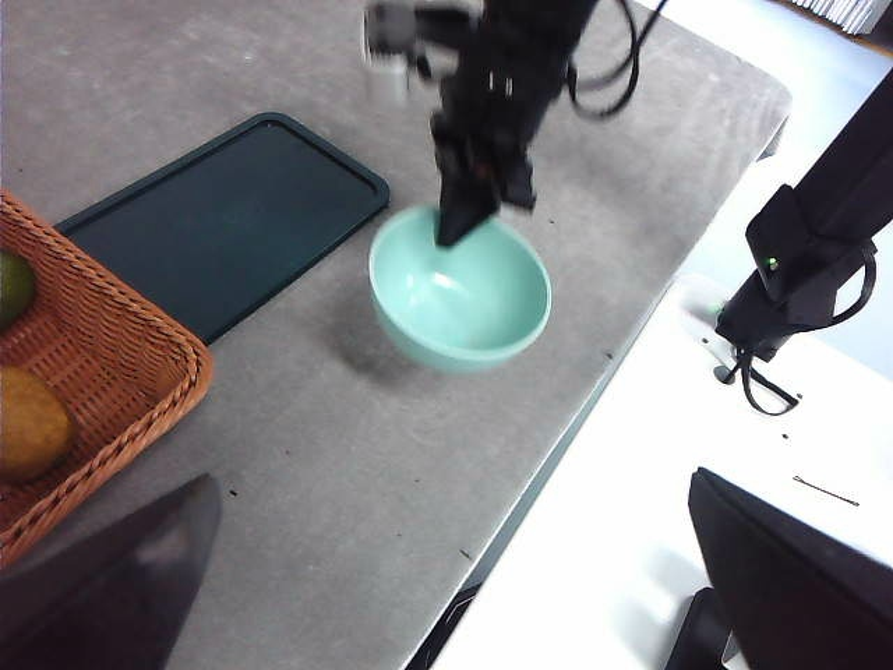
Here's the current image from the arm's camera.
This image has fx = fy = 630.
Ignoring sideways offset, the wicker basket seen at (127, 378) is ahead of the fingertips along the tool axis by 29.6 cm.
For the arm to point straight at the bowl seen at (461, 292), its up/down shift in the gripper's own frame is 7.3 cm down.
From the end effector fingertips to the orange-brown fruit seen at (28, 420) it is 34.6 cm.
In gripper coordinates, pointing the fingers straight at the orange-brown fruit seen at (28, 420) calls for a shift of 24.7 cm to the left and 10.2 cm down.
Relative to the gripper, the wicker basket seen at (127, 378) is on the left.
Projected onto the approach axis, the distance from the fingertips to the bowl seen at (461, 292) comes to 37.8 cm.
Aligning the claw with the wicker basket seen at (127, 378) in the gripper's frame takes 22.8 cm to the left and 11.0 cm down.
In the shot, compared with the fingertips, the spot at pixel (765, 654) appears lower.
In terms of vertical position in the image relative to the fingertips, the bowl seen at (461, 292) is further up.
